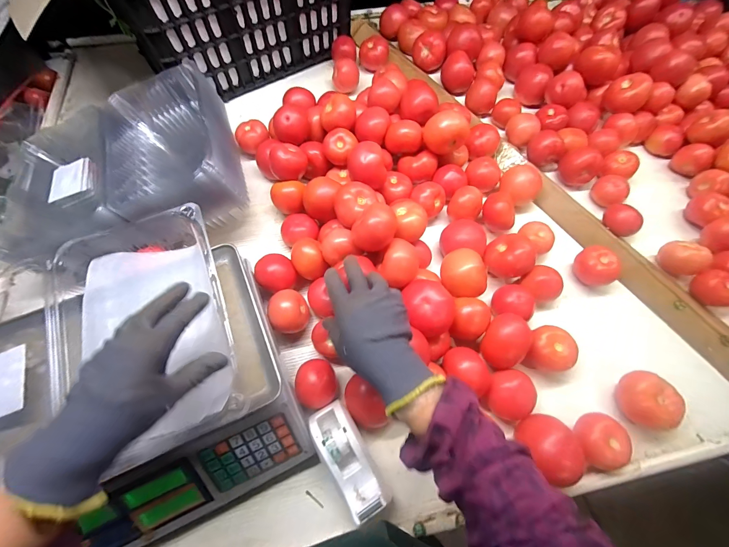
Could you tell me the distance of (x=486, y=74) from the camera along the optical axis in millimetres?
745

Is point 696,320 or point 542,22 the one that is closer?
point 696,320

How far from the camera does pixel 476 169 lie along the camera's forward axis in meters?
0.62

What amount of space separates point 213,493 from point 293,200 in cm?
46.2

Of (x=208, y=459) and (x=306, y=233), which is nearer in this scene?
(x=208, y=459)

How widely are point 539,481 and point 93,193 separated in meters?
0.72

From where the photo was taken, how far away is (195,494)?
39.3 cm

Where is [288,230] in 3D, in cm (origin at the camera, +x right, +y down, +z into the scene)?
(-13.8, -7.9, 56.1)

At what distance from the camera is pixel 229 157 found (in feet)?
1.71

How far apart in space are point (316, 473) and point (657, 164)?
0.95 m

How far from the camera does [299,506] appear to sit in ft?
1.40

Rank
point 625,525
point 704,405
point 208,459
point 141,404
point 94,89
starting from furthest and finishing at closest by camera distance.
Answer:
point 625,525
point 94,89
point 704,405
point 208,459
point 141,404

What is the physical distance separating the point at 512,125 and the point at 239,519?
0.87 metres

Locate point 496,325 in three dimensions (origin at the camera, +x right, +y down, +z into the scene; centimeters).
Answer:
(19.7, 7.7, 46.5)

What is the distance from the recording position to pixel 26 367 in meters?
0.36

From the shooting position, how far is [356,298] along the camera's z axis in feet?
1.16

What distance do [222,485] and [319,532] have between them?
0.14 meters

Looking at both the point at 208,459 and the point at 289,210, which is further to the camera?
the point at 289,210

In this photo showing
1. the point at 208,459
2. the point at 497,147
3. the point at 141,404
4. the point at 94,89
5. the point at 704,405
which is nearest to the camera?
the point at 141,404

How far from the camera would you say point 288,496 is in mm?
430

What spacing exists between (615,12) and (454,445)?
44.89 inches

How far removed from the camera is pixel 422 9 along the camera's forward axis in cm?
86.5

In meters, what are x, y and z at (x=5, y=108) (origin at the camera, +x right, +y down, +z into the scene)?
(-0.823, -0.380, 0.710)
